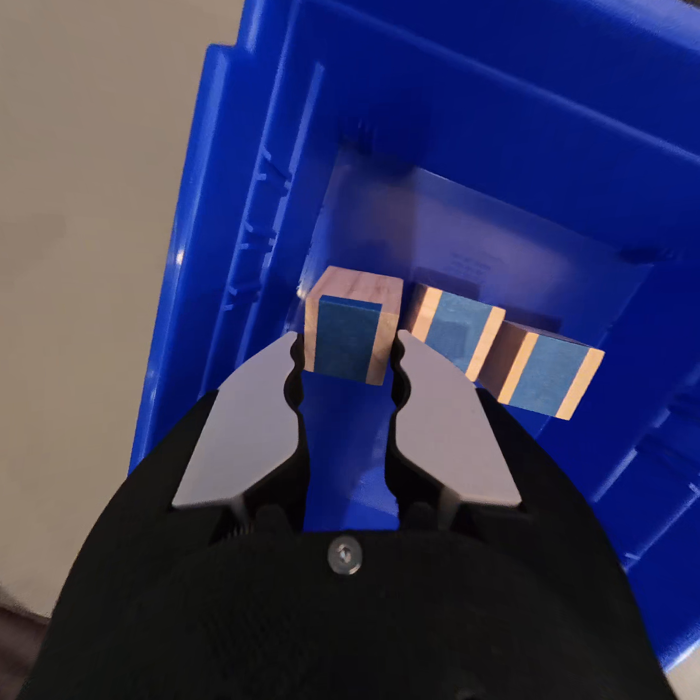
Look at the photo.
If I'm looking through this camera, how far away is the point at x=330, y=463?
It's roughly 8.5 in from the lens.
Next: the point at x=452, y=403 or the point at x=521, y=334, which is closer to the camera?
The point at x=452, y=403 is nearer.
I wonder if the point at x=45, y=429 is further away from the camera than the point at x=250, y=269.
Yes.
